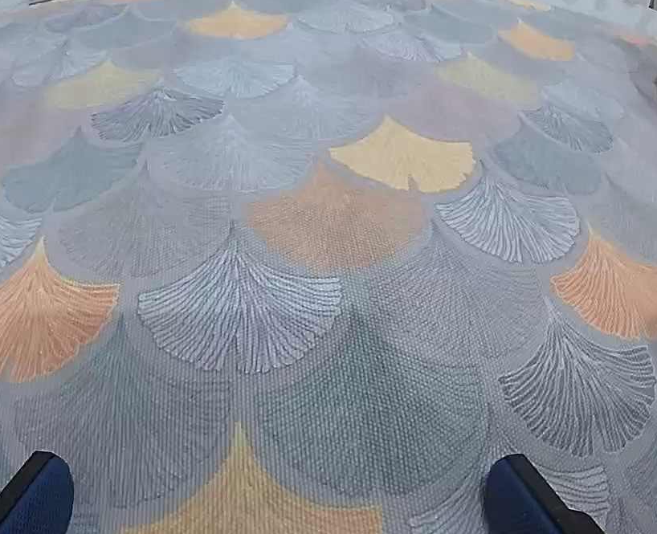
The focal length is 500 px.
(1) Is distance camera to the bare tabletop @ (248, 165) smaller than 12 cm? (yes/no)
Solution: no
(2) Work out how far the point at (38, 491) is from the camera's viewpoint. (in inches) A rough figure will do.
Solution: about 3 in
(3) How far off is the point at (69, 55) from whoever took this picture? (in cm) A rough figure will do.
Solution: about 23 cm
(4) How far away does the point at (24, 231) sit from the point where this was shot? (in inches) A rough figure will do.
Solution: about 6 in
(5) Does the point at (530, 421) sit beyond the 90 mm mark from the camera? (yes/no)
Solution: yes
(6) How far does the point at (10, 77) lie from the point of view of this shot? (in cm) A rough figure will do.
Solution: about 22 cm
